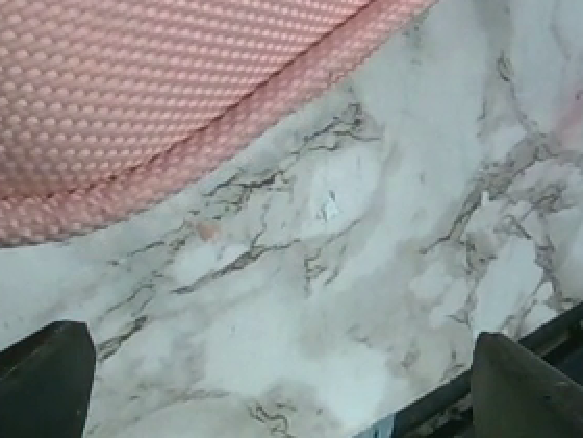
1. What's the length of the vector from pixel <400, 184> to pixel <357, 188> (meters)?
0.024 meters
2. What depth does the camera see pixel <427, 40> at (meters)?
0.276 meters
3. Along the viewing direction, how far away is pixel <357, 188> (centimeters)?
26.3 centimeters
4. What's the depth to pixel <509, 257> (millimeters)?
347 millimeters
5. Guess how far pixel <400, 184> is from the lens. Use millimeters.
280 millimeters
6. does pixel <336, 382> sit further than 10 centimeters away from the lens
Yes
